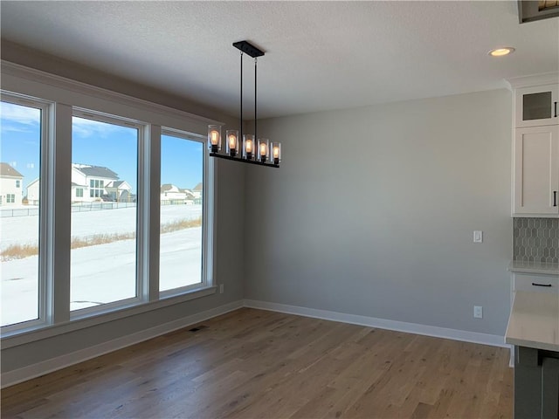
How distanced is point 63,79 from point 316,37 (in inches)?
85.7

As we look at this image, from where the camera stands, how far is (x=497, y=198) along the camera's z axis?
13.8 feet

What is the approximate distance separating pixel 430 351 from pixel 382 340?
0.51 metres

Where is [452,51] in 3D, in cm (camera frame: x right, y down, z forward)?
(136, -124, 315)

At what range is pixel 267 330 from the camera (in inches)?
184

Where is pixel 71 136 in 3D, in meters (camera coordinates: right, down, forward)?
(-1.85, -0.65, 3.55)

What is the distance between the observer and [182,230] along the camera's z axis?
4895 millimetres

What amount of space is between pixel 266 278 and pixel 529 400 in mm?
4150

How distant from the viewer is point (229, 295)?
553 cm

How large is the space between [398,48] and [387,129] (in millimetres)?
1728

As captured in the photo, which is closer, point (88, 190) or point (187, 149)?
point (88, 190)

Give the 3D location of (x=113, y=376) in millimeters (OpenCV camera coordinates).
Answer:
(-1382, 1390, 3324)

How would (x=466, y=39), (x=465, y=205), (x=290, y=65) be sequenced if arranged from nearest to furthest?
(x=466, y=39), (x=290, y=65), (x=465, y=205)

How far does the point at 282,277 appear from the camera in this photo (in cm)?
551

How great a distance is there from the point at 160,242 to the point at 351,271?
233cm

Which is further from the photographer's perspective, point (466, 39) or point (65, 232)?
point (65, 232)

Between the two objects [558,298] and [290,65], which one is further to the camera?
[290,65]

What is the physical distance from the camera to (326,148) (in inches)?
204

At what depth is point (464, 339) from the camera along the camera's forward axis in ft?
14.2

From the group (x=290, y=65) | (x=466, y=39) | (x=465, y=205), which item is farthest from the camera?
(x=465, y=205)

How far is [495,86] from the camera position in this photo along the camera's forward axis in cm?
408

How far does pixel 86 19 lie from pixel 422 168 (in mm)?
3571

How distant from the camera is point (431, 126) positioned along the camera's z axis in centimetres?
452
